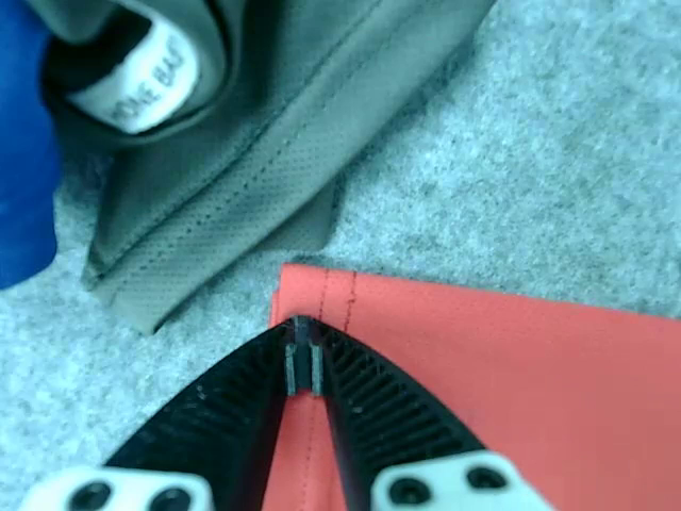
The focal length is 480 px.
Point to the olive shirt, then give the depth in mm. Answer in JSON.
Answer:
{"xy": [235, 139], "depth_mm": 100}

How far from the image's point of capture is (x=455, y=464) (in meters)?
0.077

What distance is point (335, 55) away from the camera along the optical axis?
9.5 centimetres

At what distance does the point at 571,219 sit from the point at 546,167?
0.015 metres

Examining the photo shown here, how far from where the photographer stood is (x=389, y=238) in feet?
0.399

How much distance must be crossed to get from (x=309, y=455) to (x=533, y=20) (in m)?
0.119

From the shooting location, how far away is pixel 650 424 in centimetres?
12.8

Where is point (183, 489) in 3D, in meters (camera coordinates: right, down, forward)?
(-0.021, 0.036, 0.072)

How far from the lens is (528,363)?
12.4 cm

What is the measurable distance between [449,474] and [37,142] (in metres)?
0.082

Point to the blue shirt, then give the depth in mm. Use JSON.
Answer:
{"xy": [21, 139], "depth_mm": 71}

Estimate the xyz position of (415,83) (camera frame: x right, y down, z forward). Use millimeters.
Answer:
(17, -33, 96)

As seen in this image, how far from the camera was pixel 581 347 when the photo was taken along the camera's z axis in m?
0.124

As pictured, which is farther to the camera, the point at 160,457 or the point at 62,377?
the point at 62,377

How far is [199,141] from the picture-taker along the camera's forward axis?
0.329ft

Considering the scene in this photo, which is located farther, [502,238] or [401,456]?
[502,238]

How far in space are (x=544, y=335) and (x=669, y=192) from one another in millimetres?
48

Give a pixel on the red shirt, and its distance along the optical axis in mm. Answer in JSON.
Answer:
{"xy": [479, 373], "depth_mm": 124}

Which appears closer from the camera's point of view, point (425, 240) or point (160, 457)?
point (160, 457)

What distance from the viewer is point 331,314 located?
0.395 feet
